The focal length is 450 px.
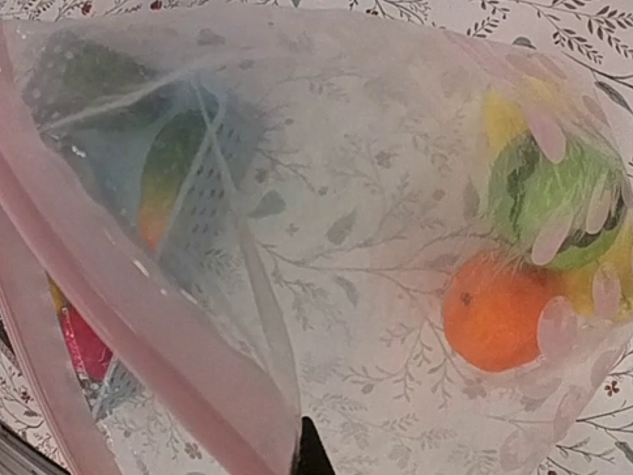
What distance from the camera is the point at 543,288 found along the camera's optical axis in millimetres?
259

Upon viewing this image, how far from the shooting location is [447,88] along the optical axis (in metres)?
0.299

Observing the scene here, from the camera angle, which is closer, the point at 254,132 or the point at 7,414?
the point at 254,132

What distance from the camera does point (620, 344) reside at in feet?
0.875

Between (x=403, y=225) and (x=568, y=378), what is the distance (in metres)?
0.168

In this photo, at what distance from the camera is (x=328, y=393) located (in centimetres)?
32.9

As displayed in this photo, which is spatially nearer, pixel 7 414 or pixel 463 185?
pixel 463 185

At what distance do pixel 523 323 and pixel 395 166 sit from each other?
14.0 cm

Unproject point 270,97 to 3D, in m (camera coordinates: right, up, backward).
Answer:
(-0.034, 0.105, -0.323)

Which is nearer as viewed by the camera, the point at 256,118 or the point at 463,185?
the point at 463,185

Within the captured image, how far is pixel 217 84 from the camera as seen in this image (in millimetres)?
318

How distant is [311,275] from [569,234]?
0.607 ft

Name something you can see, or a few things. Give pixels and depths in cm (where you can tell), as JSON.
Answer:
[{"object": "pink zipper", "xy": [60, 254]}, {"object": "zip-top bag", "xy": [360, 223], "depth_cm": 32.5}, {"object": "green striped melon", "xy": [549, 195], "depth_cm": 26.2}]

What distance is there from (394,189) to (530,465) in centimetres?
23.8

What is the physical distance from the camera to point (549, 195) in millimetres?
262

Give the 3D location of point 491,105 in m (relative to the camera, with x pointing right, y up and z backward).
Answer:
(0.123, 0.090, -0.286)

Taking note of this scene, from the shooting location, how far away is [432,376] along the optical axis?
31.1cm

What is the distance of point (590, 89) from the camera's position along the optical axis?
0.889ft
